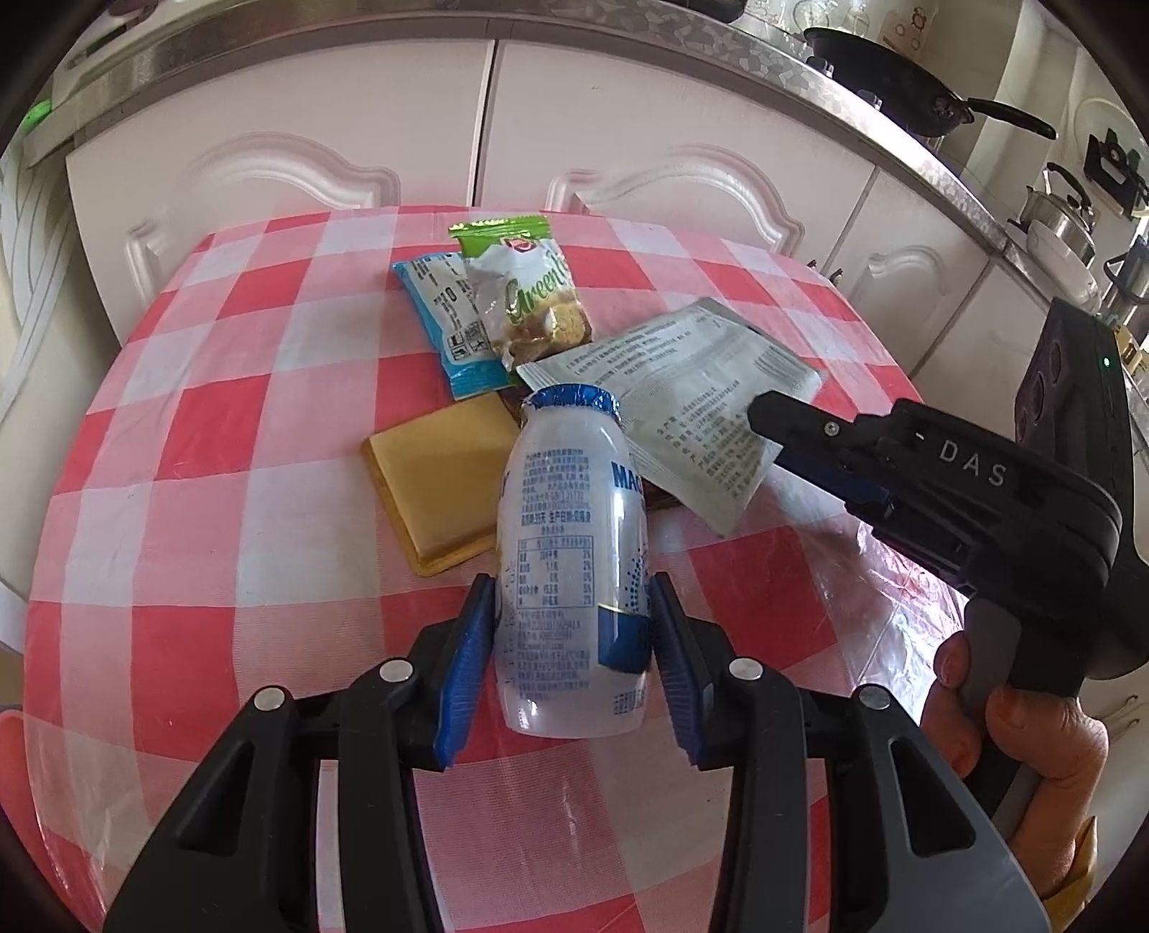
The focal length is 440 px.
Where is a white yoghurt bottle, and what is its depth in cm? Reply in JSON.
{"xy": [568, 545], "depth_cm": 10.1}
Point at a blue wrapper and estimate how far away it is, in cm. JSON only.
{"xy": [452, 324], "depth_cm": 18.8}
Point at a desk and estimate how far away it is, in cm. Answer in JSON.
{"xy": [215, 431], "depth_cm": 14.6}
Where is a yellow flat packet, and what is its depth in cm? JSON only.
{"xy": [439, 488], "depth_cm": 14.6}
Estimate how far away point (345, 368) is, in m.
0.18
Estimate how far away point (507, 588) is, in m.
0.10
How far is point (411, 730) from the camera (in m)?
0.06
